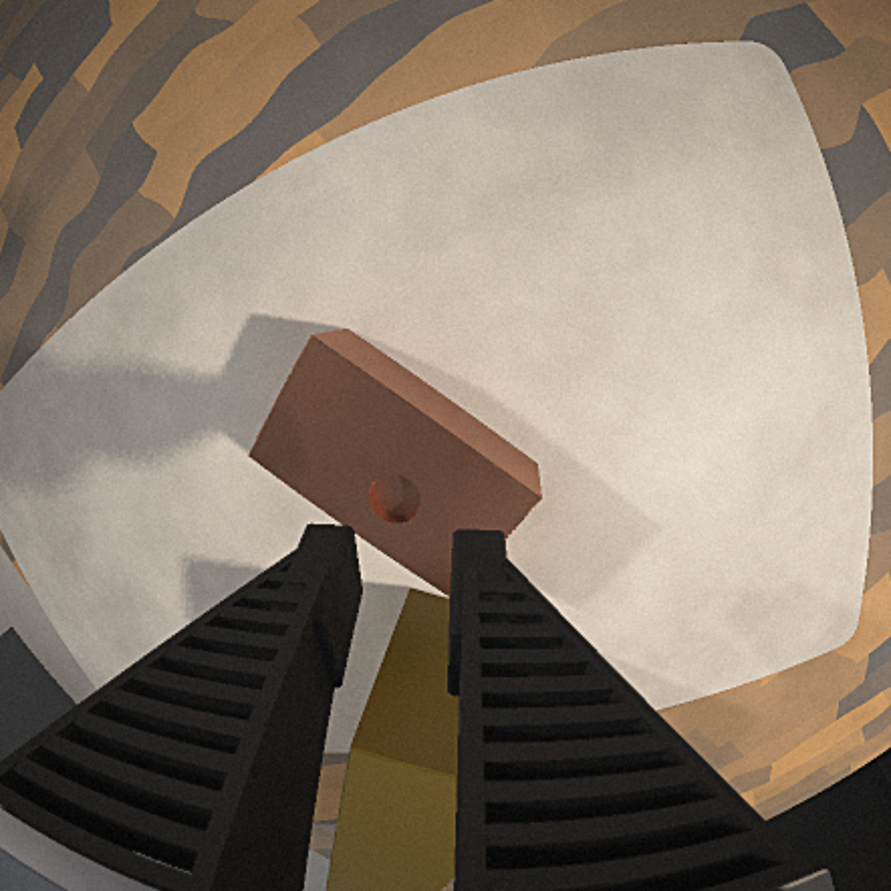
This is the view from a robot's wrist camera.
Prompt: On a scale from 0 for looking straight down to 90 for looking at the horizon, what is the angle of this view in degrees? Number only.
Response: 19

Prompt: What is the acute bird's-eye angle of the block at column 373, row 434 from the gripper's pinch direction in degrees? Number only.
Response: 34

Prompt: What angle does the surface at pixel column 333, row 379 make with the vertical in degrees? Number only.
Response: 90

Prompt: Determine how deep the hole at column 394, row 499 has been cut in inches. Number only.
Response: 0.2

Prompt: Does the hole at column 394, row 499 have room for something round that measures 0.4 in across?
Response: Yep.

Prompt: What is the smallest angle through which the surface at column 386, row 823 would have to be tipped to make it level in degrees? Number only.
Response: 0

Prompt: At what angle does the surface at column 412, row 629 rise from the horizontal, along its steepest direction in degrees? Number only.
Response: 90

